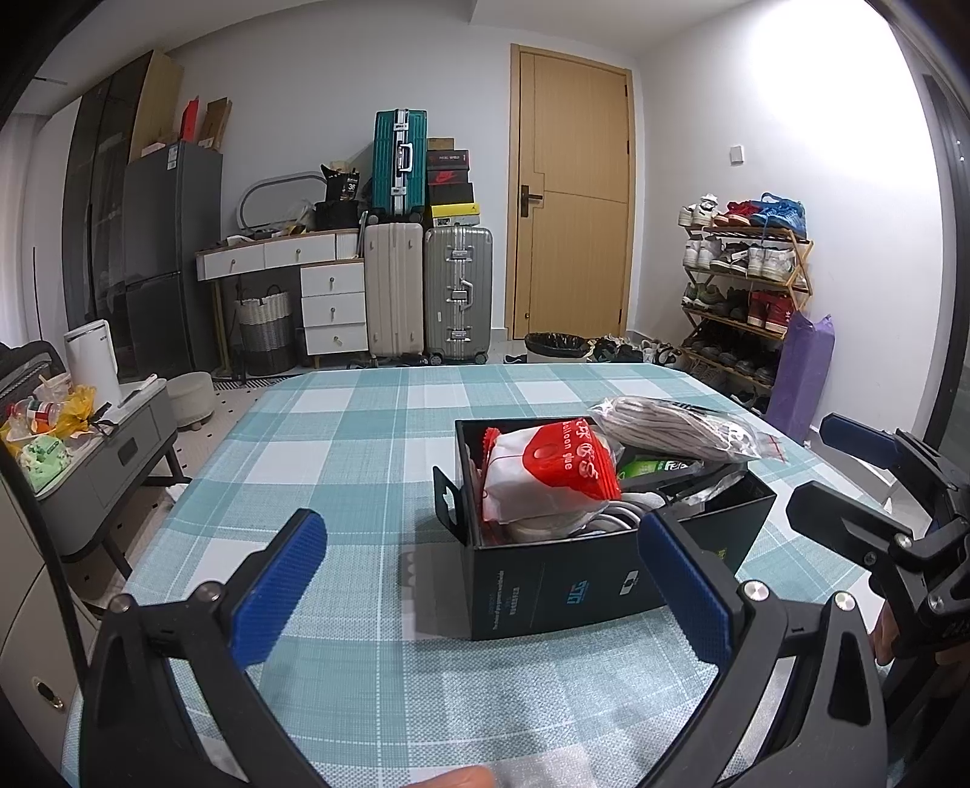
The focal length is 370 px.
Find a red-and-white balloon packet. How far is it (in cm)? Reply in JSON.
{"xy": [550, 469], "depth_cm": 15.7}
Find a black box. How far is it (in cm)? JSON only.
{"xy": [453, 193], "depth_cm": 174.4}
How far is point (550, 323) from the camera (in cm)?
252.4
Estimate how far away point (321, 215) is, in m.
1.613
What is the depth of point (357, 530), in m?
0.241
